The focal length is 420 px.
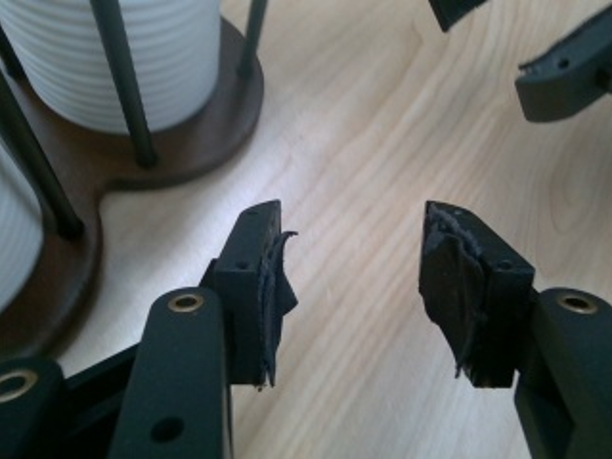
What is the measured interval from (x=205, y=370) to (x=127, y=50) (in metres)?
0.096

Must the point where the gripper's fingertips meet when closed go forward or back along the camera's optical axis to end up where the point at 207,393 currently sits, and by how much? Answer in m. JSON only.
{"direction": "back", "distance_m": 0.057}

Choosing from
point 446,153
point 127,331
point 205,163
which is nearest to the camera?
point 127,331

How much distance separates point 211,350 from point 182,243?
10.4cm

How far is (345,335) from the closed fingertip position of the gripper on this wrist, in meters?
0.058

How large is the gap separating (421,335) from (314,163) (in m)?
0.089

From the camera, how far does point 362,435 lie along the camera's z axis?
146 millimetres

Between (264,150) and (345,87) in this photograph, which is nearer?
(264,150)

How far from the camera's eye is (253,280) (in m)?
0.078

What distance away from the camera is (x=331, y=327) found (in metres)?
0.161

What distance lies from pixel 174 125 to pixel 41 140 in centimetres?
4.9

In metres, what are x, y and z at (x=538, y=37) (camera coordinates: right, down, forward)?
(0.158, -0.130, 0.277)

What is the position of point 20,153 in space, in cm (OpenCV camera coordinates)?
(-7.0, -1.9, 10.2)

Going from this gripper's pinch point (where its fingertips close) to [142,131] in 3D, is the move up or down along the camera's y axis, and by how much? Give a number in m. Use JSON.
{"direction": "up", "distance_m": 0.041}

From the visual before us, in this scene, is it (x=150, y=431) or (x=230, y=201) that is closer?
(x=150, y=431)

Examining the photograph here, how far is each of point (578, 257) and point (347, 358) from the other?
0.133m

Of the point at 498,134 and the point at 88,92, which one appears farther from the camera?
the point at 498,134

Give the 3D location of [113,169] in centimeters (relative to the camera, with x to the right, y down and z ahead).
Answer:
(-7.2, -2.3, 15.7)

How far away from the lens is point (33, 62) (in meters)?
0.142

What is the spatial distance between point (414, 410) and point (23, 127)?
15.1 centimetres

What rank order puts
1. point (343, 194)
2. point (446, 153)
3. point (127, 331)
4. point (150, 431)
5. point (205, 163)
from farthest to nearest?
1. point (446, 153)
2. point (343, 194)
3. point (205, 163)
4. point (127, 331)
5. point (150, 431)

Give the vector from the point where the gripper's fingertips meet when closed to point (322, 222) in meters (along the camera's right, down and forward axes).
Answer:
(-0.004, -0.010, 0.066)

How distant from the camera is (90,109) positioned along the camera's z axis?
0.153 metres

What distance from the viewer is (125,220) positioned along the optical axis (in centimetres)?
16.1

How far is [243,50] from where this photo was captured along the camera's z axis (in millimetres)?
180

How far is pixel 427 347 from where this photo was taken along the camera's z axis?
166mm

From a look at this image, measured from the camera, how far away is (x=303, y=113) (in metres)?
0.203
